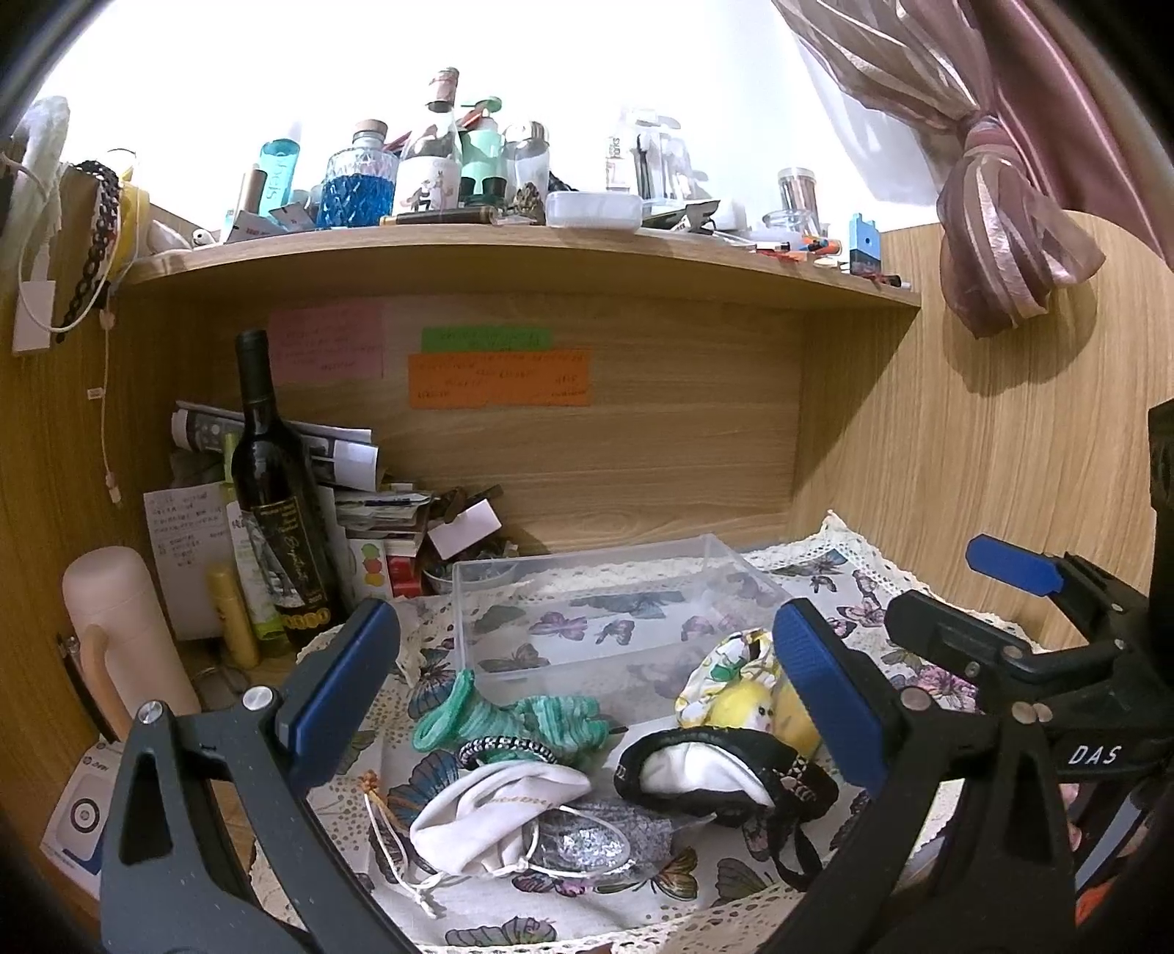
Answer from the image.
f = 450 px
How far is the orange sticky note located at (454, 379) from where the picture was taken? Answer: About 48 centimeters from the camera.
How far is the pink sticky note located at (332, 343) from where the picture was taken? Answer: About 43 centimeters from the camera.
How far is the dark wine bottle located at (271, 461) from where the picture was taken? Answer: About 28 centimeters from the camera.
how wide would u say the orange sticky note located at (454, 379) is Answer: Around 6 centimeters across.
